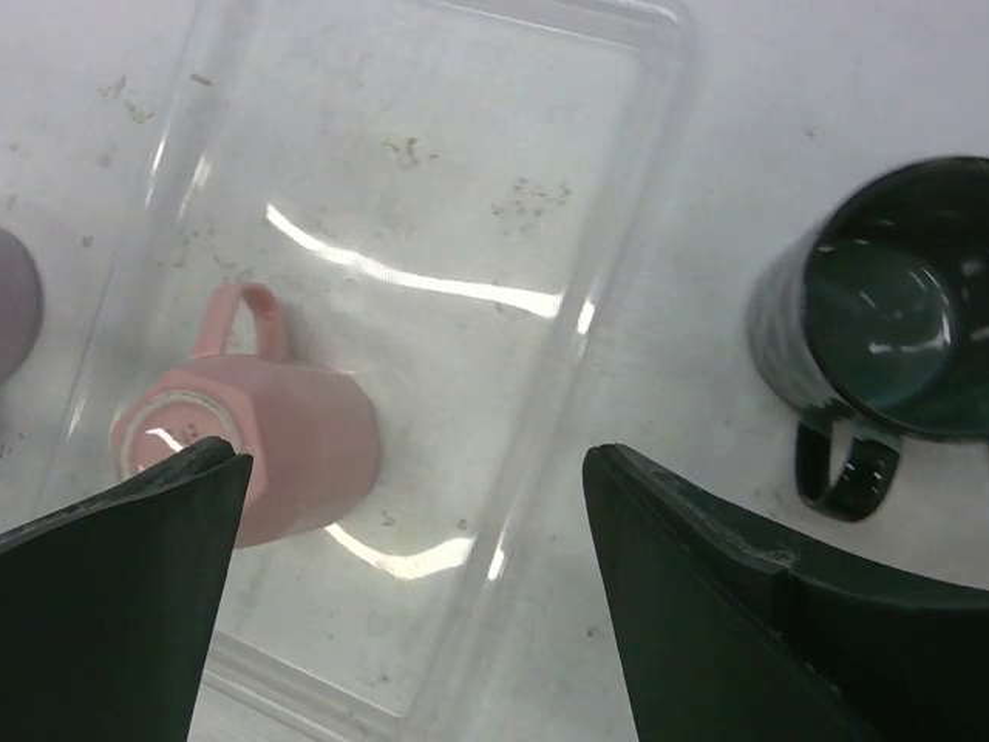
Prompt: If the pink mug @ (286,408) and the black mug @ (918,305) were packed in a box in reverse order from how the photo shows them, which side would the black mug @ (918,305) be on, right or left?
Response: left

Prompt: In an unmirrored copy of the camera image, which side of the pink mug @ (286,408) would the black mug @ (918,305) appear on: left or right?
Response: right

